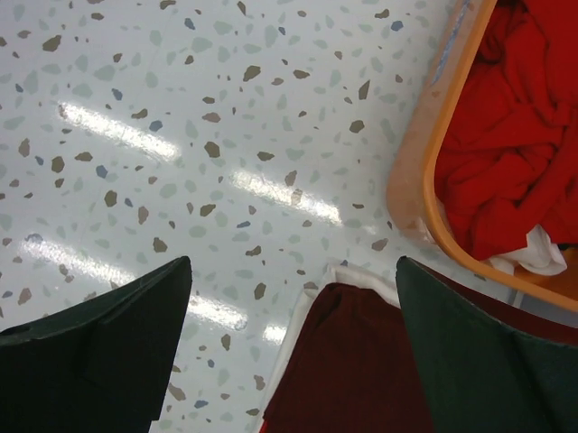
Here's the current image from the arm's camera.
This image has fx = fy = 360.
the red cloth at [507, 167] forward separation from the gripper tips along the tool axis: 0.17 m
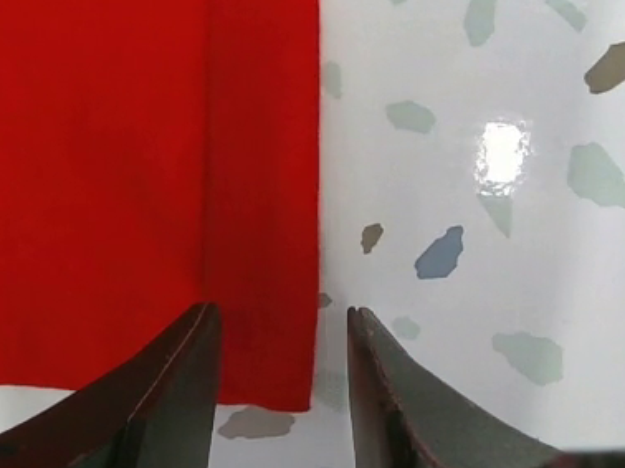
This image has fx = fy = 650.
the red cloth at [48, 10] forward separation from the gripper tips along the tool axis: 0.05 m
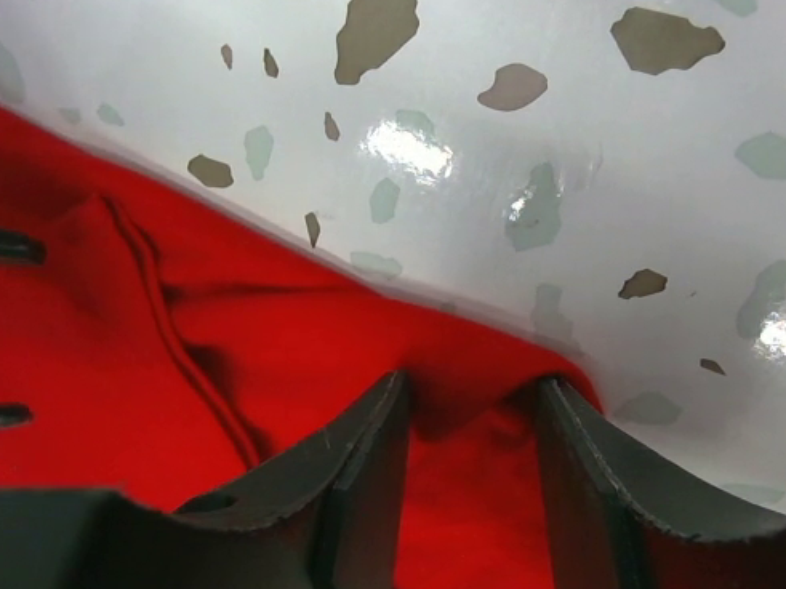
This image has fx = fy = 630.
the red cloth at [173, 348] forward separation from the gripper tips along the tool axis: 0.02 m
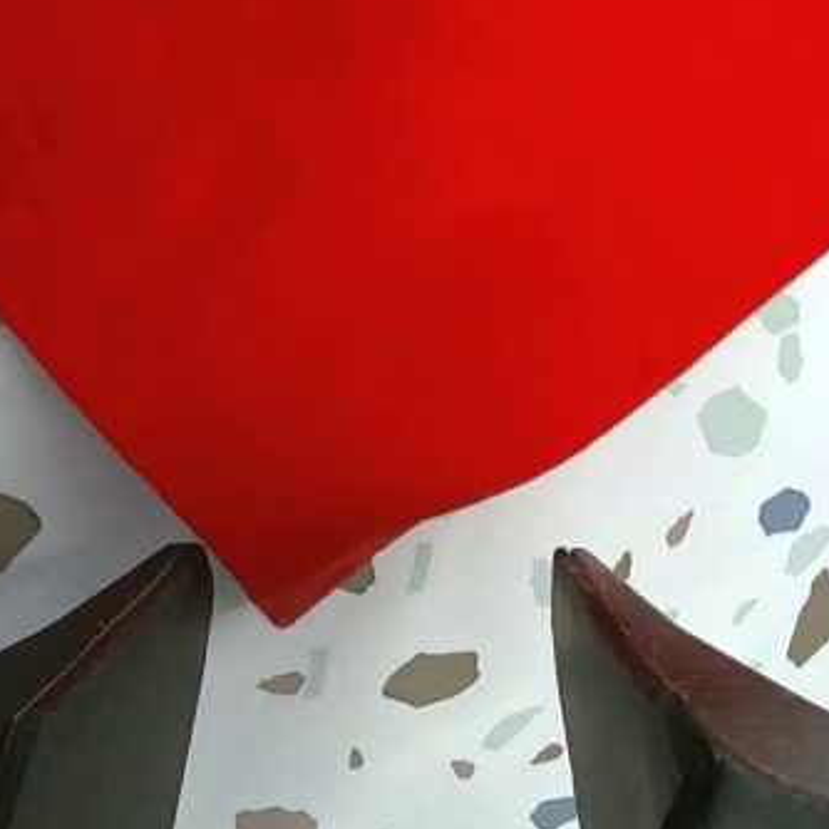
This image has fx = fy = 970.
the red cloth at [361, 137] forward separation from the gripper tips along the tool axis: 0.05 m
